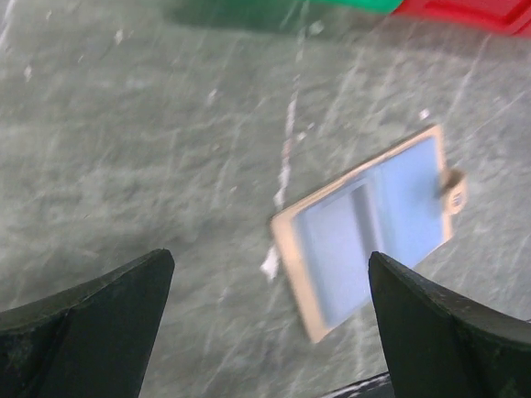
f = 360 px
[request] Sideways distance, fingertips to the adjoining green bin near (385, 6)? Reply in plain English.
[reply] Should be 5.0 centimeters to the right.
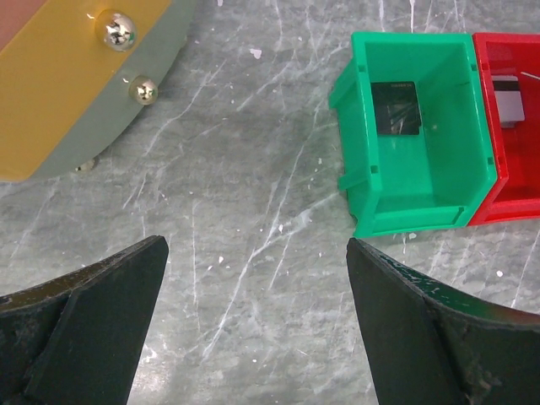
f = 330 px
[request] Sideways distance, fingertips to the red bin near (509, 58)? Reply in plain English.
[reply] Should be 24.7 centimeters to the right.
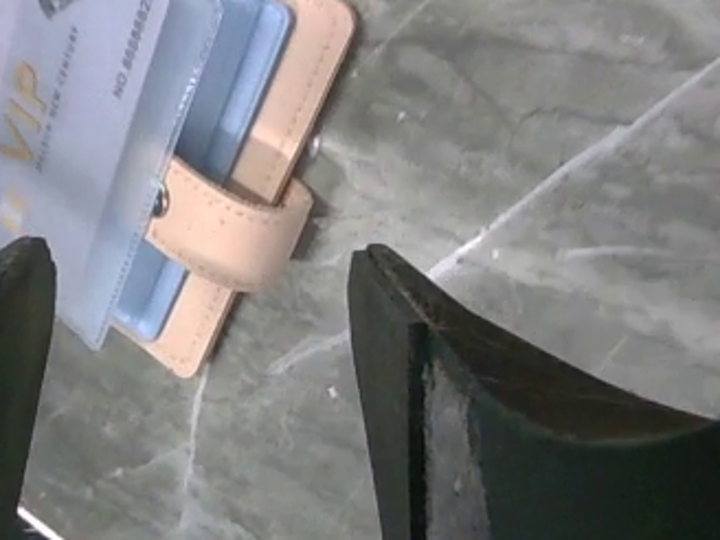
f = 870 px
[request] Sideways distance, fingertips to the card holder near (233, 231)? Reply in plain English.
[reply] Should be 0.3 centimeters to the right.
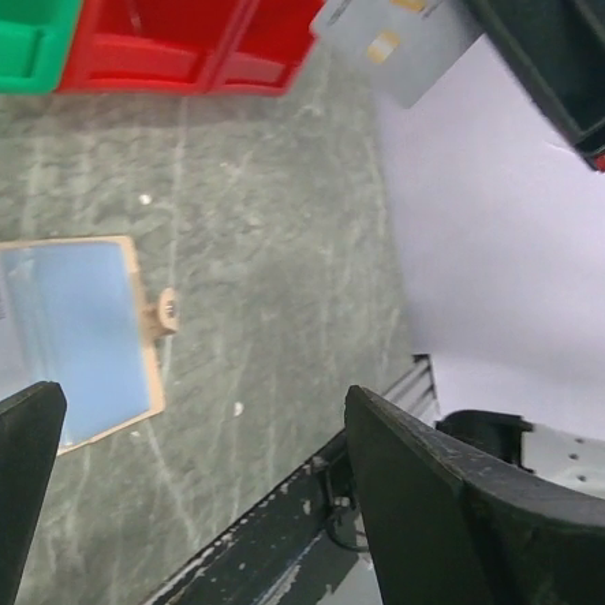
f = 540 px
[request] Sideways distance, fingertips to the silver-grey credit card near (406, 41)? Reply in plain English.
[reply] Should be 6.4 centimeters to the right.
